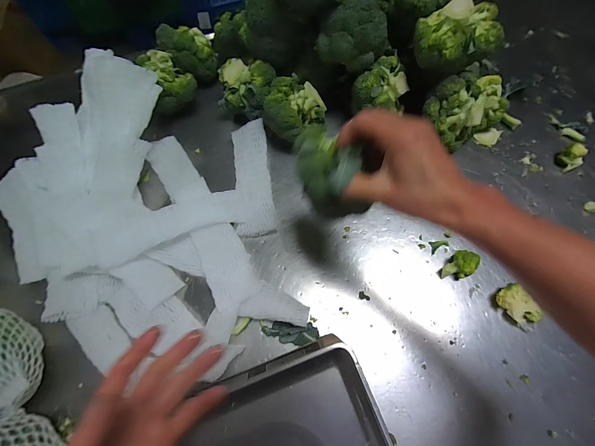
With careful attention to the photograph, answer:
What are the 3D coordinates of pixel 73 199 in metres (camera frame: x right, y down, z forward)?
(-0.367, -0.038, 0.461)

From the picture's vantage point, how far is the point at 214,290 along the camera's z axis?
432 mm

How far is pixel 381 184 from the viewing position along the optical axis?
0.806 ft

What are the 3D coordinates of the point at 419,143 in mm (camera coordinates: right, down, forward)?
(100, -64, 230)

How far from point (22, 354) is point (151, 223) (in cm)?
23.3

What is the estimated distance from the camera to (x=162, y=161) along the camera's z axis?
55.7 cm

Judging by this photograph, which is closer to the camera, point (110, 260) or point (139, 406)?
point (139, 406)

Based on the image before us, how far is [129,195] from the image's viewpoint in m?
0.49

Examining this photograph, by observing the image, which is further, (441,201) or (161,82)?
(161,82)

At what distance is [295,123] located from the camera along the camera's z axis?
1.666 feet

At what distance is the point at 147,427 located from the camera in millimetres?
224

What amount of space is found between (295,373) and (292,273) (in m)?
0.18

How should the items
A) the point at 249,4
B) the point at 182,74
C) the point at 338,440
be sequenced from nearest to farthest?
the point at 338,440, the point at 249,4, the point at 182,74

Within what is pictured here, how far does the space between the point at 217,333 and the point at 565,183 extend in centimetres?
66.5

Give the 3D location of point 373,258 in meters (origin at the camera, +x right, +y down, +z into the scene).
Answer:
(0.130, 0.061, 0.484)

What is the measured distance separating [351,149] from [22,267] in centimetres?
55.6

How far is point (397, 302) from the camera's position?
454 mm

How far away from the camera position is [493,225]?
0.22m

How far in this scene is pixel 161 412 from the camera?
0.23 metres

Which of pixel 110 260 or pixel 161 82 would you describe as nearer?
pixel 110 260

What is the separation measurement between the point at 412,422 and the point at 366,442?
0.13 meters

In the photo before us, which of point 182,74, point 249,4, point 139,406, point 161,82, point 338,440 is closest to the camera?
point 139,406

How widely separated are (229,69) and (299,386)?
554 mm
